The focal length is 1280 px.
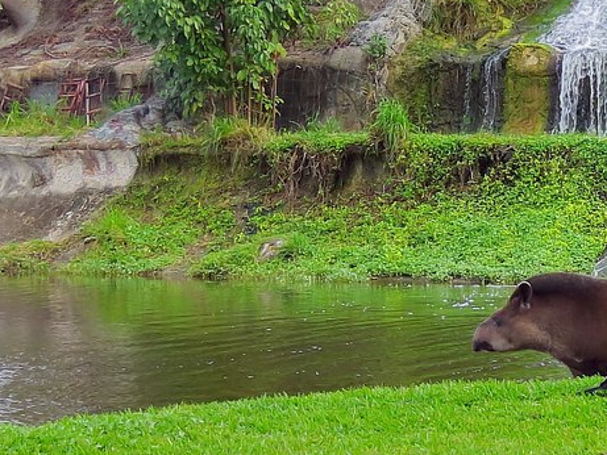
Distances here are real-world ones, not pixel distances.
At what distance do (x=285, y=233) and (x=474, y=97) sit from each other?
6.01 meters

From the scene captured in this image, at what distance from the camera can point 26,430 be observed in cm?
963

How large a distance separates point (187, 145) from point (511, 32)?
26.8ft

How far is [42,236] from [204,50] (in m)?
4.80

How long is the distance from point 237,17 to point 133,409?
48.8ft

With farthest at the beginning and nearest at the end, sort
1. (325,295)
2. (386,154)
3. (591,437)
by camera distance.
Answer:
(386,154) > (325,295) > (591,437)

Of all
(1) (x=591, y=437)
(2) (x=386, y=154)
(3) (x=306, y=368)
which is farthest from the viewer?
(2) (x=386, y=154)

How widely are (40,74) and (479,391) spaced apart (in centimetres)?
2345

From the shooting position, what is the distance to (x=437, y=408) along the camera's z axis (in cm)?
954

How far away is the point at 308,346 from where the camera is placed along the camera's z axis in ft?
47.1

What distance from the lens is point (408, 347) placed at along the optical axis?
13.9 m

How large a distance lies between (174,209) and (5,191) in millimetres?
4506

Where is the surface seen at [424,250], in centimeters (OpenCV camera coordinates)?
(200, 39, 2118)

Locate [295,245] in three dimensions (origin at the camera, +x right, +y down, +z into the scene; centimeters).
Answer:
(-12, 30, 2246)

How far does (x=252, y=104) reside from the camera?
1071 inches

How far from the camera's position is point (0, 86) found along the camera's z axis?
31.7 m

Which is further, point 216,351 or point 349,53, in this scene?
point 349,53

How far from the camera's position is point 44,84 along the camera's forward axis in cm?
3162

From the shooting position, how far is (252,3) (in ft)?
82.2

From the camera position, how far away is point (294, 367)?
43.3ft

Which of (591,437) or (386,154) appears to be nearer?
(591,437)

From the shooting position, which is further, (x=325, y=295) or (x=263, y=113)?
(x=263, y=113)

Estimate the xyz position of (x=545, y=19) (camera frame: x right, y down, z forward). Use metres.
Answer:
(5.67, -4.92, 29.51)
